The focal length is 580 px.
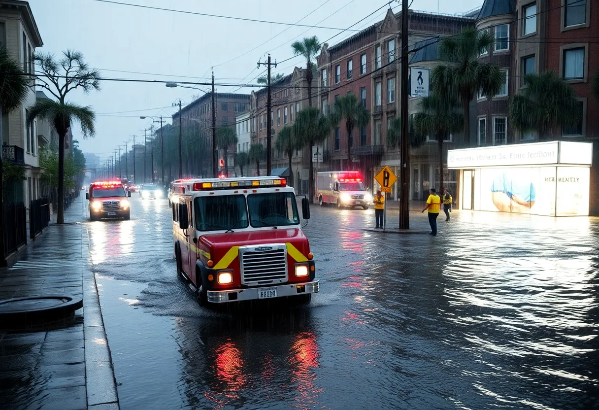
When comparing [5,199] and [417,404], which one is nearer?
[417,404]

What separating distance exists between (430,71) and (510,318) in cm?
3797

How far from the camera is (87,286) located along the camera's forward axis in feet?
39.4

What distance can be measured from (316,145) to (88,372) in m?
63.6

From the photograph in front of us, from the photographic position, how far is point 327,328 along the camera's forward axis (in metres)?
8.45

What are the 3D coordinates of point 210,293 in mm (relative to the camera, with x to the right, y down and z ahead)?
(-1352, 1345, 8875)

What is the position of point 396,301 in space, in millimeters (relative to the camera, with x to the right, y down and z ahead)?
(1726, 1708, 10352)

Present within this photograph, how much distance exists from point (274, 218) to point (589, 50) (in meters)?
32.2

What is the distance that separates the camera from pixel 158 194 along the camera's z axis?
71000mm

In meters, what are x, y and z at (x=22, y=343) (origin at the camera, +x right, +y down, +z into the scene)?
(-3.64, 1.82, 7.68)

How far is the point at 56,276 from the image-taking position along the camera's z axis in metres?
13.1

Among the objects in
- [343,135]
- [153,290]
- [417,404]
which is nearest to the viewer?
[417,404]

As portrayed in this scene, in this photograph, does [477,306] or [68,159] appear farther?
[68,159]

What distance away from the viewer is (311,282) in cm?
941

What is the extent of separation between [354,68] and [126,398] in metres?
58.8

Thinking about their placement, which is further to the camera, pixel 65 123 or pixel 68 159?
pixel 68 159

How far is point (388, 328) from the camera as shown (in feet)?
27.5

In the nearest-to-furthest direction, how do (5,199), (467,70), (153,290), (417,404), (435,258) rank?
1. (417,404)
2. (153,290)
3. (435,258)
4. (5,199)
5. (467,70)

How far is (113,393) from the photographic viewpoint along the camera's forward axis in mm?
5801

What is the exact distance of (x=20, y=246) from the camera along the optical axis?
62.1ft

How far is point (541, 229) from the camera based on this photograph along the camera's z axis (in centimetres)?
2445

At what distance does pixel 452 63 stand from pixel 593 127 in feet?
31.7

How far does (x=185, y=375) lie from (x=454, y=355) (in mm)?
3164
